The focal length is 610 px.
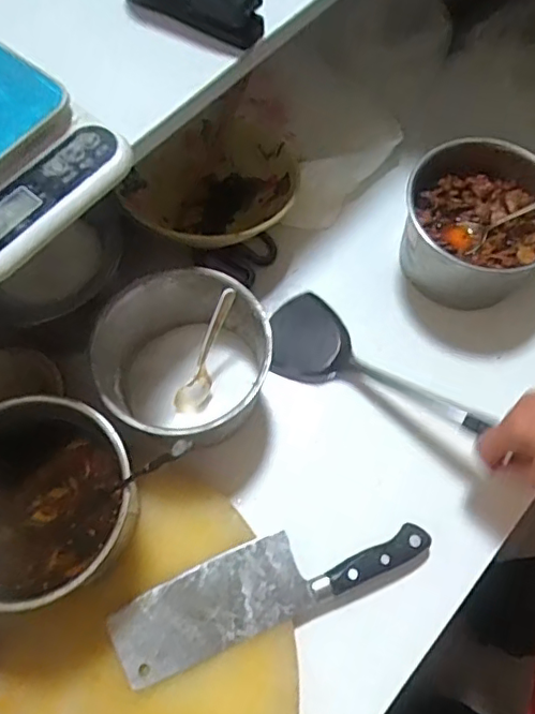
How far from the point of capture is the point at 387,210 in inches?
26.76

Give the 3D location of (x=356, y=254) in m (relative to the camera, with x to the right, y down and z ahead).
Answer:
(0.098, -0.113, 0.667)

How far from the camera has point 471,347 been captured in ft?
2.153

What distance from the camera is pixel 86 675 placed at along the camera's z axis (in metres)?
0.510

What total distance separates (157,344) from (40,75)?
0.920ft

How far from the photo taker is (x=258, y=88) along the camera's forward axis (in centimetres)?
72.2

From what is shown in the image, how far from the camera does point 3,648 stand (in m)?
0.511

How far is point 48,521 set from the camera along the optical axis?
0.481 meters

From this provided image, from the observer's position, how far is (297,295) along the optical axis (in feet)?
2.125

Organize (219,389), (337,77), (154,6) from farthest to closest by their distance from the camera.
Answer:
(337,77) → (219,389) → (154,6)

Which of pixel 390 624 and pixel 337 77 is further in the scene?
pixel 337 77

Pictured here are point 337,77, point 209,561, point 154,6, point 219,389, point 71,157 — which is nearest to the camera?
point 71,157

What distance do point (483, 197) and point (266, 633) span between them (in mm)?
475

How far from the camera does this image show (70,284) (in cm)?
58.1

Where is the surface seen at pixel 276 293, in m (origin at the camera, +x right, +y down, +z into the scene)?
(0.009, -0.070, 0.660)

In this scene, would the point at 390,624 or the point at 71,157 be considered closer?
the point at 71,157

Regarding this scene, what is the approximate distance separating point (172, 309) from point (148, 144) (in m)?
0.164

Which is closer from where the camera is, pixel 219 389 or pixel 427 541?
pixel 427 541

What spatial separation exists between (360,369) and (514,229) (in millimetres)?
212

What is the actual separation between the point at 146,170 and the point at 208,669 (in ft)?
1.584

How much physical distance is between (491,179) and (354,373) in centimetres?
25.4

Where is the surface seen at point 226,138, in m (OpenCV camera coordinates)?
(-0.046, -0.247, 0.682)

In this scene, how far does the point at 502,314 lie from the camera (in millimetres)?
646
